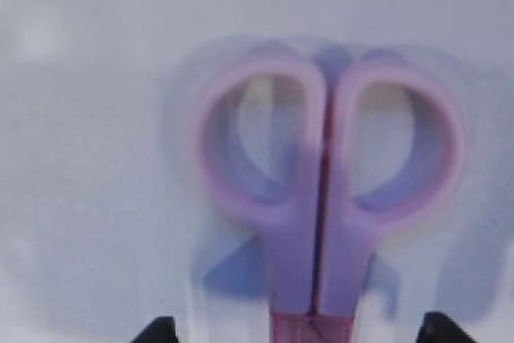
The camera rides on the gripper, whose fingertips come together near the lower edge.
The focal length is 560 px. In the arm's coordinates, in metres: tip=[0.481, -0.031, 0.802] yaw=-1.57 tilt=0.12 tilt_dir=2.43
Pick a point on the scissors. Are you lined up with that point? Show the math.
Scissors: at (326, 246)
Where the gripper would land: (294, 327)
Error right in the image: about 0.006 m
Error up in the image: about 0.019 m
Image right, in the arm's axes = (cos(yaw), sin(yaw)) = (cos(-1.57), sin(-1.57)) = (0.001, -1.000)
Image up, in the arm's axes = (-sin(yaw), cos(yaw)) = (1.000, 0.001)
Move = error right * image right + error up * image up = 0.006 * (0.001, -1.000) + 0.019 * (1.000, 0.001) = (0.019, -0.006) m
Goal = tip + move = (0.481, -0.031) + (0.019, -0.006) = (0.500, -0.037) m
Length of the move = sqrt(0.019^2 + (-0.006)^2) = 0.01992 m
Lined up (within 0.02 m)? 0.01992 < 0.02, so yes
